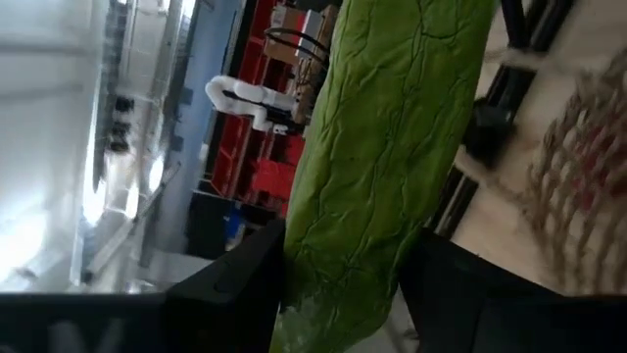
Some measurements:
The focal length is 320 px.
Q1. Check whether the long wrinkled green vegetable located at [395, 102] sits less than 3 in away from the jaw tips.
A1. yes

